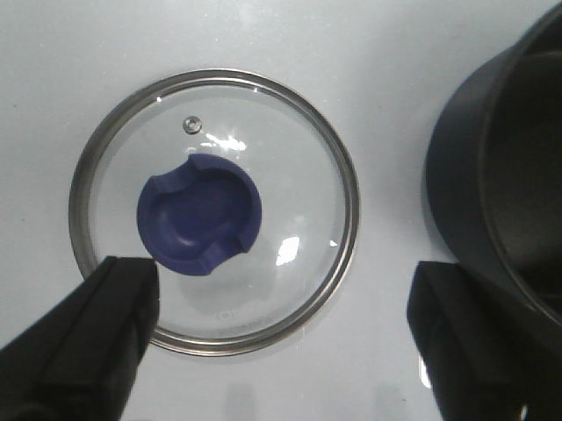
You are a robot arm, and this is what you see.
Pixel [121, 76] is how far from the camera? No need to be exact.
27 centimeters.
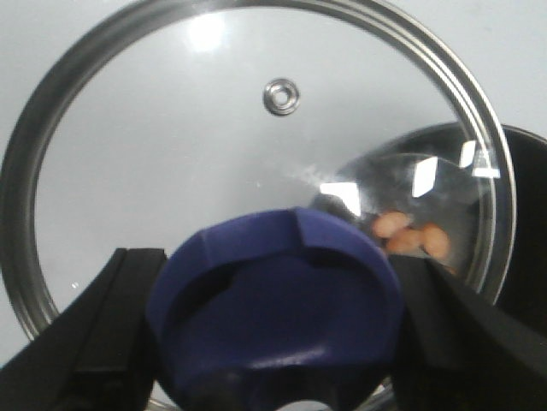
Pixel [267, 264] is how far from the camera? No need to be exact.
8 centimeters.
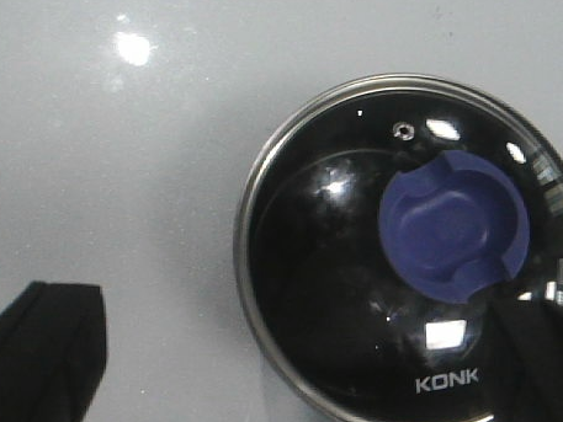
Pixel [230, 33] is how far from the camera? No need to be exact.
39 centimeters.
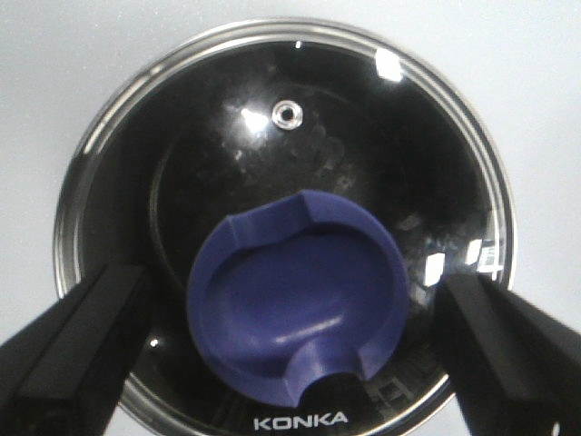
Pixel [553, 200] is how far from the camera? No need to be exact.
26 centimeters.
